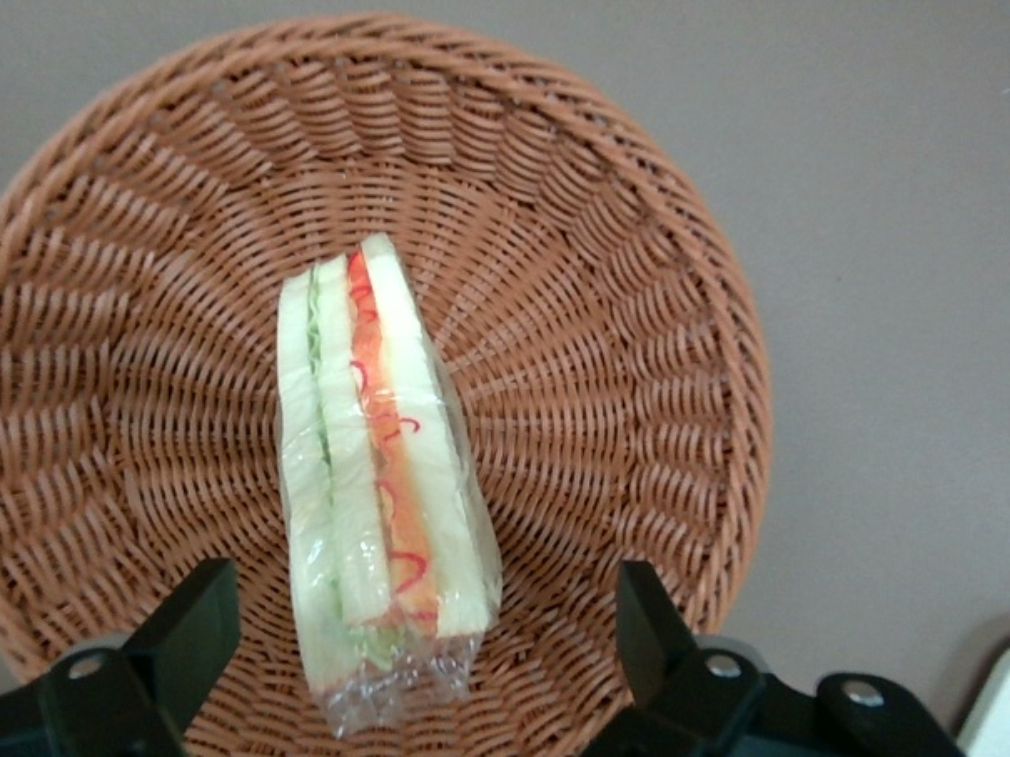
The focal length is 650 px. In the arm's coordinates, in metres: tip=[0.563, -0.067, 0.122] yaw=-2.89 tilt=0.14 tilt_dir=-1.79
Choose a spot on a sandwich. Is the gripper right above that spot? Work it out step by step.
Sandwich: at (381, 483)
Going straight down, the gripper lands at: (432, 572)
Offset right in the image ≈ -0.013 m
Offset up in the image ≈ 0.020 m
Image right, in the arm's axes = (cos(yaw), sin(yaw)) = (cos(-2.89), sin(-2.89)) = (-0.969, -0.249)
Image up, in the arm's axes = (-sin(yaw), cos(yaw)) = (0.249, -0.969)
Move = offset right × image right + offset up × image up = -0.013 × (-0.969, -0.249) + 0.020 × (0.249, -0.969) = (0.018, -0.016) m
New position = tip + move = (0.563, -0.067) + (0.018, -0.016) = (0.581, -0.083) m
Distance to move = √(0.018² + (-0.016)²) = 0.024 m
Lined up (within 0.02 m)? 0.024 ≥ 0.02, so no
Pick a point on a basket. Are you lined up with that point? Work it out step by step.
Basket: at (611, 323)
Going straight down, the gripper lands at: (432, 572)
Offset right in the image ≈ 0.076 m
Offset up in the image ≈ 0.064 m
Image right, in the arm's axes = (cos(yaw), sin(yaw)) = (cos(-2.89), sin(-2.89)) = (-0.969, -0.249)
Image up, in the arm's axes = (-sin(yaw), cos(yaw)) = (0.249, -0.969)
Move = offset right × image right + offset up × image up = 0.076 × (-0.969, -0.249) + 0.064 × (0.249, -0.969) = (-0.058, -0.081) m
New position = tip + move = (0.563, -0.067) + (-0.058, -0.081) = (0.505, -0.148) m
Distance to move = √((-0.058)² + (-0.081)²) = 0.100 m
Lined up (within 0.02 m)? 0.100 ≥ 0.02, so no
